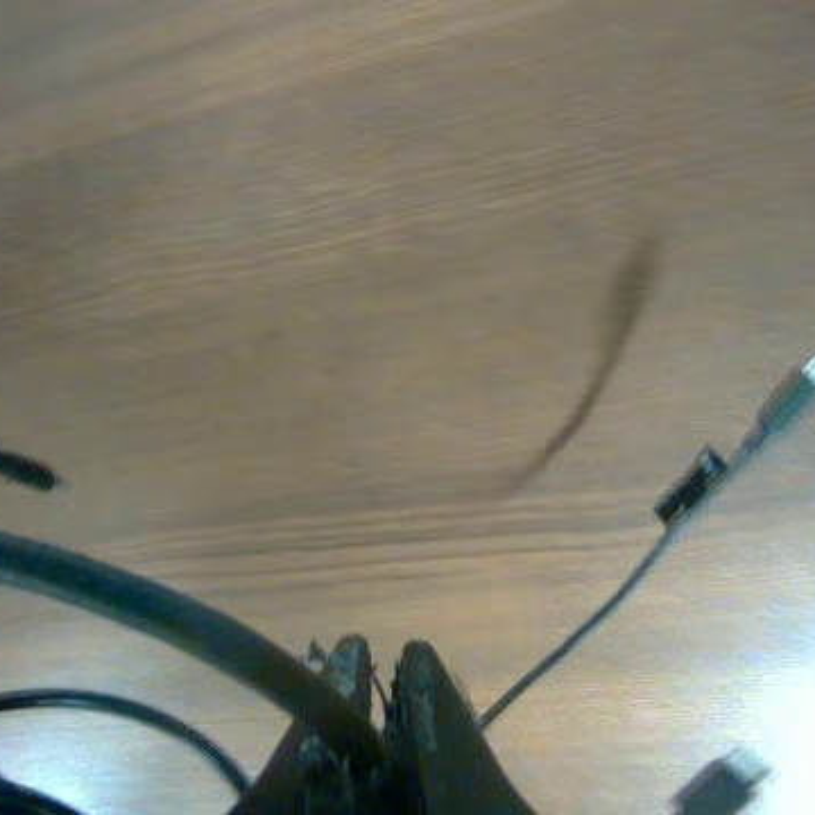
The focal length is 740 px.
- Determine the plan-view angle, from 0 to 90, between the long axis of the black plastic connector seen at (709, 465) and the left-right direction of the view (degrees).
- 52°
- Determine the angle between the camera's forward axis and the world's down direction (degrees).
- 12°
